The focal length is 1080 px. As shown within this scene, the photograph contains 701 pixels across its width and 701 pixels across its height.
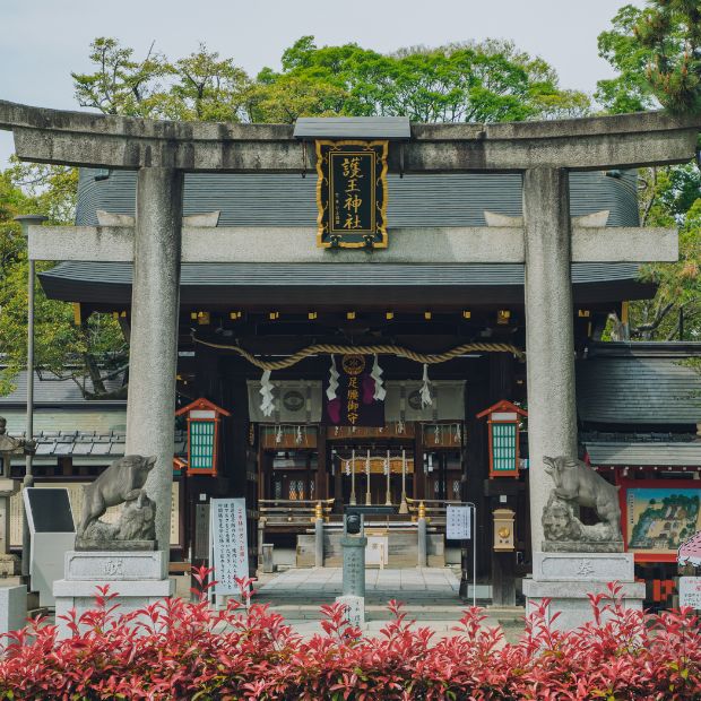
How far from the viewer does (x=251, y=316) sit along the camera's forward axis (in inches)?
809

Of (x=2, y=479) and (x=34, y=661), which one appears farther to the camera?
(x=2, y=479)

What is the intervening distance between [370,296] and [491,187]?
467 centimetres

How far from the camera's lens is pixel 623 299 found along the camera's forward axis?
18859 millimetres

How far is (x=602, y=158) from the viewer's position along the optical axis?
14.9 m

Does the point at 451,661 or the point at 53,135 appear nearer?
the point at 451,661

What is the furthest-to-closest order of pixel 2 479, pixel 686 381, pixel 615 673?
pixel 686 381
pixel 2 479
pixel 615 673

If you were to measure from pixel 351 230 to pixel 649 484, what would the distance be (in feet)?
26.1

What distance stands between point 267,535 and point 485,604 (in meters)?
16.2

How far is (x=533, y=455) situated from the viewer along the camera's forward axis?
14.4 meters

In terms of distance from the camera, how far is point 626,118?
1485 centimetres

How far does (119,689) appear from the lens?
322 inches

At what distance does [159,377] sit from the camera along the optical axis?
14328 mm

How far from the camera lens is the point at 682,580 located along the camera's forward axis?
14.2 meters

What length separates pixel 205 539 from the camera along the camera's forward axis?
806 inches

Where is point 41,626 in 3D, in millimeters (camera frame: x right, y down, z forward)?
(-2618, 2341, 9180)

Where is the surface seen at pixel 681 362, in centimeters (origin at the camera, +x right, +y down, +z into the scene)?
(653, 23, 2141)

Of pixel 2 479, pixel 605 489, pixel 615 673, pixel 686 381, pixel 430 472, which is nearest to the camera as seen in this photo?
pixel 615 673

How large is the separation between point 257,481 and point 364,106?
82.4 ft

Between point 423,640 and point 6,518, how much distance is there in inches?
407

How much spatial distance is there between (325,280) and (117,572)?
7.78m

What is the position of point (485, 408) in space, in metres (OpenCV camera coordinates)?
(2.59, 1.12, 20.80)
